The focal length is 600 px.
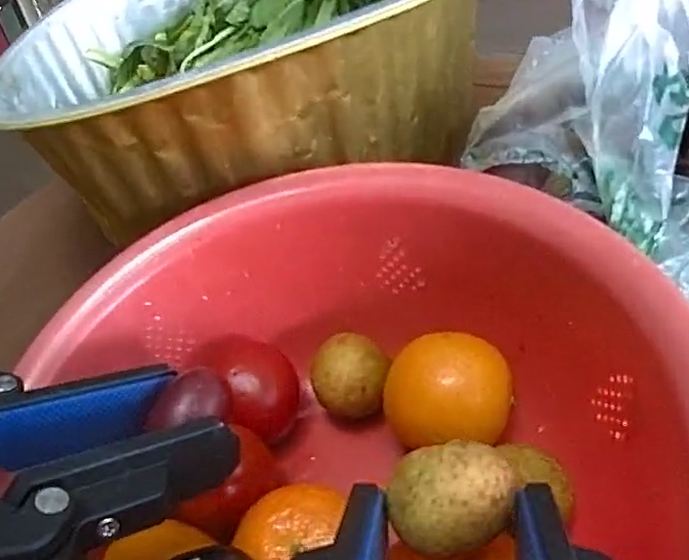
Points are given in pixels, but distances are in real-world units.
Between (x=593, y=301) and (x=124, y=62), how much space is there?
28.3 cm

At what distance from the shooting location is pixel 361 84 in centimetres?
19.3

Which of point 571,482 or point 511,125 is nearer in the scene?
point 571,482

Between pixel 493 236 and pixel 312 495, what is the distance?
0.084m

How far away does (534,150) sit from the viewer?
203mm

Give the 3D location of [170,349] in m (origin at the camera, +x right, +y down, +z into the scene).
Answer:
(-0.057, 0.021, 0.189)

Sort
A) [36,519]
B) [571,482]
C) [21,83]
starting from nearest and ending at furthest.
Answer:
[36,519]
[571,482]
[21,83]

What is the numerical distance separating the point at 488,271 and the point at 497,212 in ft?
0.060

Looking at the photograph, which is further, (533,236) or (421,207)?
(421,207)

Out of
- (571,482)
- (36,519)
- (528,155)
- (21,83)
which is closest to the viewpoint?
(36,519)

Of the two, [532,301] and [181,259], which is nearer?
[532,301]

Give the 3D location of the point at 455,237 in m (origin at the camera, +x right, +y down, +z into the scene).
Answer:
(0.032, -0.012, 0.171)

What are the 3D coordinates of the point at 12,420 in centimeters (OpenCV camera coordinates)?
(-8.0, 3.0, 12.3)

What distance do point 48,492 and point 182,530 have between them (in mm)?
52

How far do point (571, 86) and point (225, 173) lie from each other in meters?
0.121

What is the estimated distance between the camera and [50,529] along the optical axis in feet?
0.300

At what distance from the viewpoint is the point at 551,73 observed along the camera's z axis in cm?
19.3

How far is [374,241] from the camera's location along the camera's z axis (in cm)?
18.4

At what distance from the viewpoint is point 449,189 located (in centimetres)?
16.9

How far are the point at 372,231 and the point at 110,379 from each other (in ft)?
0.289

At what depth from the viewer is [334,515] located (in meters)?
0.136

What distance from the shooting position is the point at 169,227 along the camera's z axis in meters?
0.186

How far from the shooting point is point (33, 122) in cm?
17.4
